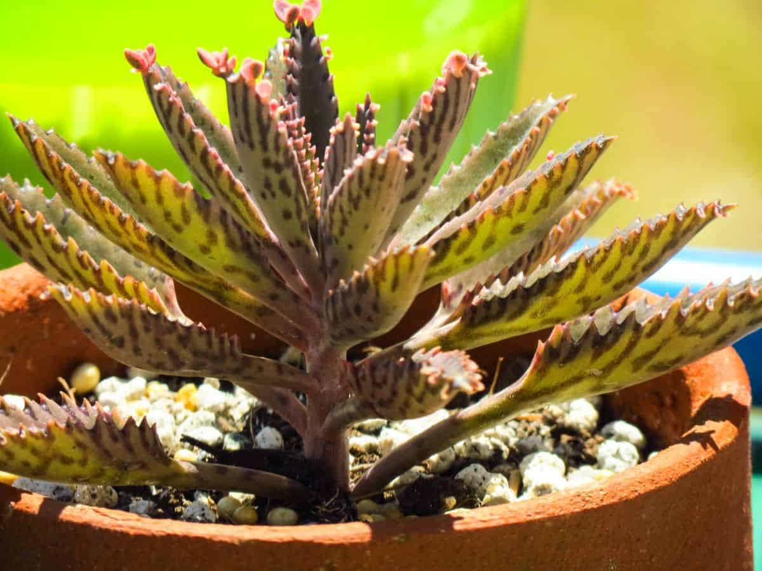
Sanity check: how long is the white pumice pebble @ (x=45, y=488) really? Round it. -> 1 centimeter
